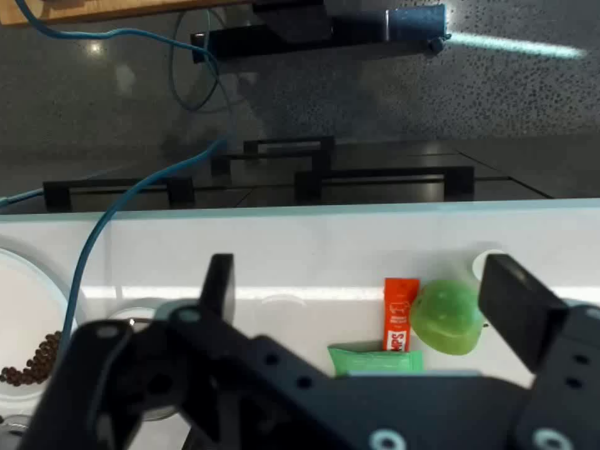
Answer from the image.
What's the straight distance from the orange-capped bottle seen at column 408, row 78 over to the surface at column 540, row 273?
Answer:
The camera can't see the orange-capped bottle from here.
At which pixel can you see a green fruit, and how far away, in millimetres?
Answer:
column 447, row 315, 425 mm
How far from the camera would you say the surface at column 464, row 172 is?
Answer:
623 mm.
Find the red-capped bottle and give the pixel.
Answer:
I can't see the red-capped bottle here.
